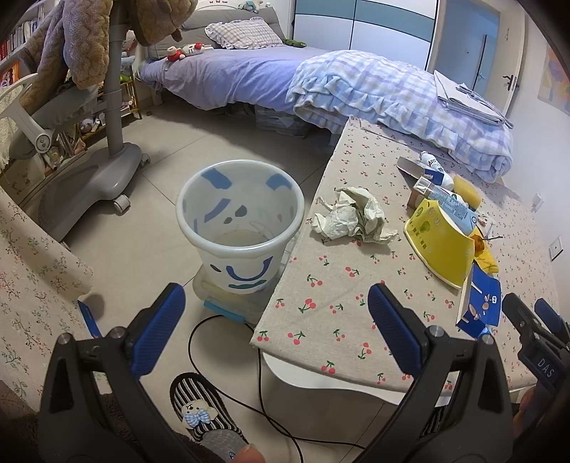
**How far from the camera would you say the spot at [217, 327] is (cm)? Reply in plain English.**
Depth: 46.8 cm.

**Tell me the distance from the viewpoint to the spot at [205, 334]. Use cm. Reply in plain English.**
Around 45.2 cm.

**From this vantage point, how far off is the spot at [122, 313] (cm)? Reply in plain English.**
About 44.9 cm from the camera.

